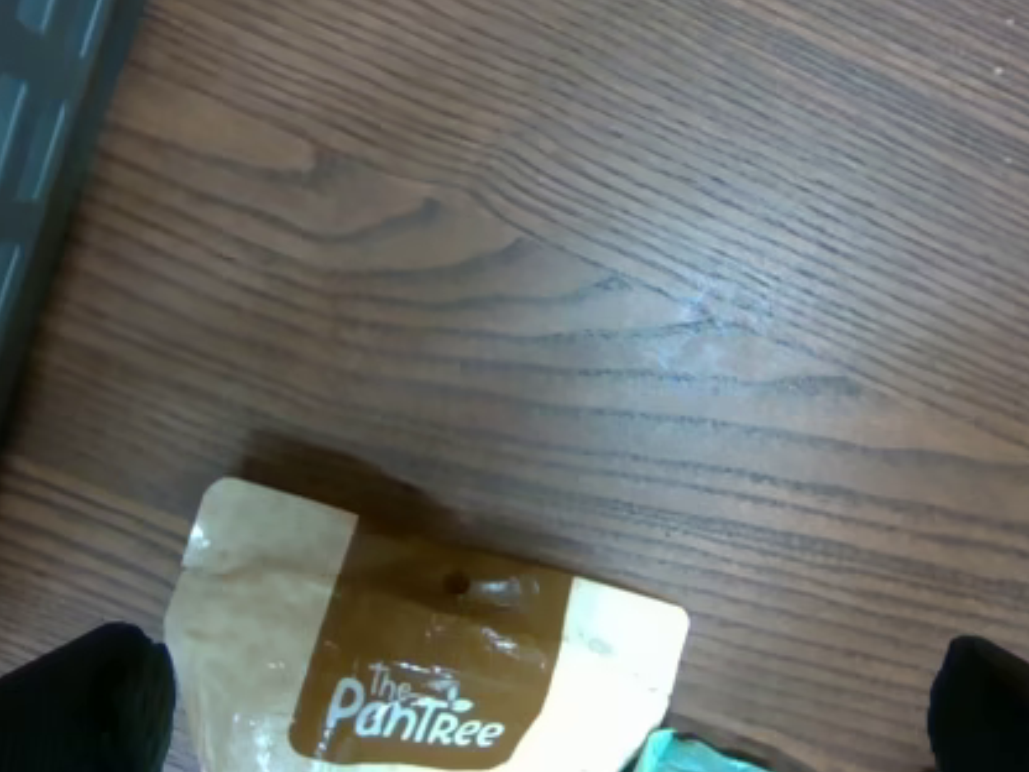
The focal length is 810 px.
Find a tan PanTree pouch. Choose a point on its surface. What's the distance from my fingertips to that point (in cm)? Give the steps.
Where the fingertips would meet: pixel (534, 672), depth ≈ 9.5 cm
Tan PanTree pouch: pixel (426, 681), depth ≈ 22.7 cm
Ahead = object depth − fingertip depth = 22.7 − 9.5 = 13.2 cm
Right of the fingertips ≈ -3.2 cm
Down from the fingertips ≈ 5.0 cm
Distance = √(ahead² + right² + down²) = √(13.2² + (-3.2)² + 5.0²) = 14.5 cm
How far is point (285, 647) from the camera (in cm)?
22.3
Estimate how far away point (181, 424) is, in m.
0.248
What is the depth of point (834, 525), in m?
0.265
